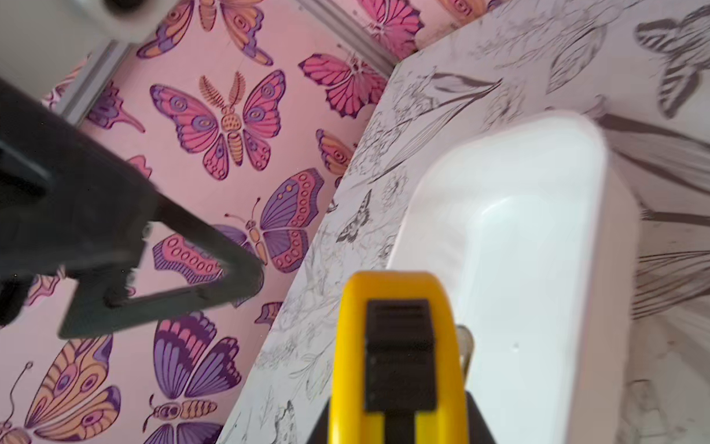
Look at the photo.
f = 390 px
Quick one: depth of the point at column 463, row 257? 32.5 centimetres.
closer to camera: the point at column 337, row 236 or the point at column 444, row 415? The point at column 444, row 415.
Tell me the distance from the camera to the point at column 352, row 349. 7.6 centimetres.
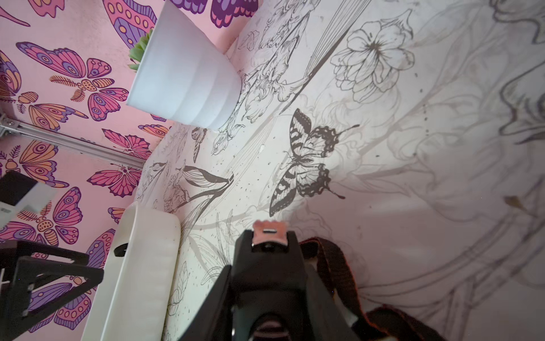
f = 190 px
Quick one: depth of the dark tape measure at column 336, row 264? 10.7 centimetres.
closer to camera: the point at column 244, row 224 or the point at column 327, row 204? The point at column 327, row 204.
Tell me the distance from the camera to the point at column 335, row 222. 11.9 centimetres.
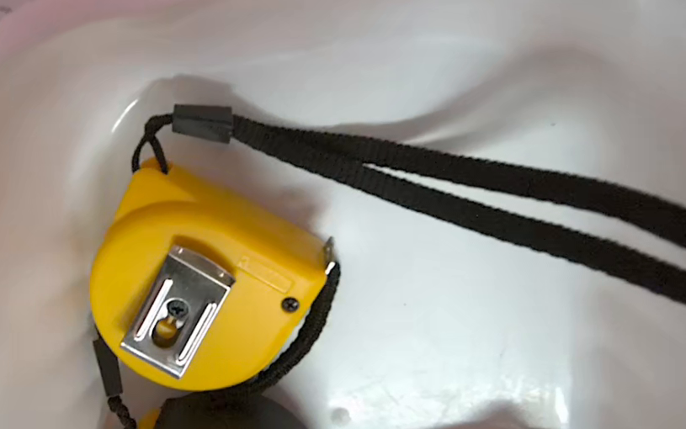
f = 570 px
Quick one: depth of the yellow tape measure at column 205, row 283? 14.2 centimetres.
closer to camera: the point at column 562, row 417 or the point at column 291, row 129? The point at column 291, row 129.
Tell me the distance from the camera to the point at column 133, row 153. 15.8 centimetres.
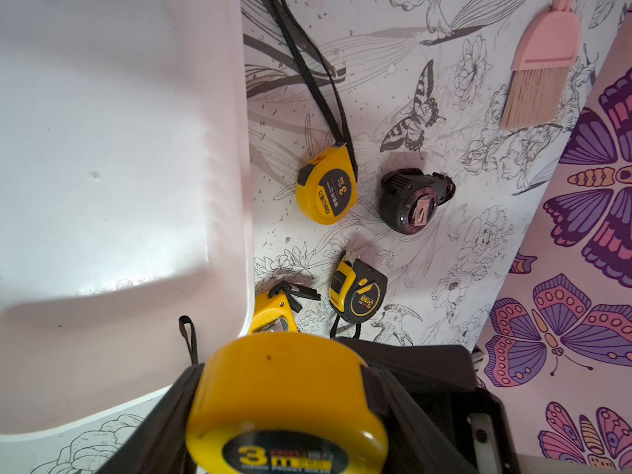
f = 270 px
Quick one: depth of the yellow tape measure at column 284, row 389? 6.7 centimetres.
closer to camera: the point at column 343, row 150 or the point at column 593, row 156? The point at column 343, row 150.
Tell me the distance from the camera to the point at column 72, row 423. 14.0 centimetres.
